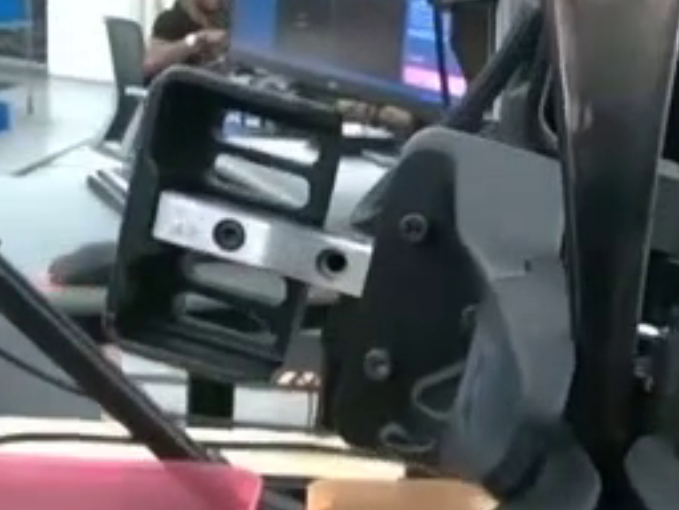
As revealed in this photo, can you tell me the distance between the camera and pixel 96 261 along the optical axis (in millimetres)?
950

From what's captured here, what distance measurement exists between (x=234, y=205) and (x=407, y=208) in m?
0.041

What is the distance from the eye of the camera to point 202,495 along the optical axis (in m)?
0.588

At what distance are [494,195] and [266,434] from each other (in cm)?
61.5

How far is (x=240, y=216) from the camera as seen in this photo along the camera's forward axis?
0.171m

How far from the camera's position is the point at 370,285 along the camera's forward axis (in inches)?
5.87

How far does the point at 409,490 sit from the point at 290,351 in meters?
0.443

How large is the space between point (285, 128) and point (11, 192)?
3.875 feet

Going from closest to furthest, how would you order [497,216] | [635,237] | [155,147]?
[635,237]
[497,216]
[155,147]

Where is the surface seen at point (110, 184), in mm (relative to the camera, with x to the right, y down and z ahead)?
(-312, -95, 1312)

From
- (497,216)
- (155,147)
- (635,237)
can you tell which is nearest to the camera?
(635,237)

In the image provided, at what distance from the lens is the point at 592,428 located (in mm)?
100

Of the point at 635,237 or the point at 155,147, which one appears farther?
the point at 155,147

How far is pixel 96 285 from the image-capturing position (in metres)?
0.928

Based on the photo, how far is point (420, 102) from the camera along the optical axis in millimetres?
1139

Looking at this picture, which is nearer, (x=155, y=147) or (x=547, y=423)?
(x=547, y=423)

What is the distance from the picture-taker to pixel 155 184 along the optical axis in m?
0.167

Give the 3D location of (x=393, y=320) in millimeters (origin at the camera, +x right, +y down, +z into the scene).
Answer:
(10, 11, 149)

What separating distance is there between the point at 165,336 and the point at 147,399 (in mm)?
427

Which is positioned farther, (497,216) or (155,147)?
(155,147)

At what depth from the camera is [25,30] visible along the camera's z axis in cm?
564.1

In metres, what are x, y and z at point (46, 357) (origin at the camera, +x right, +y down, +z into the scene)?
(-0.182, 0.067, 0.590)

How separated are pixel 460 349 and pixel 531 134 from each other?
0.103 m
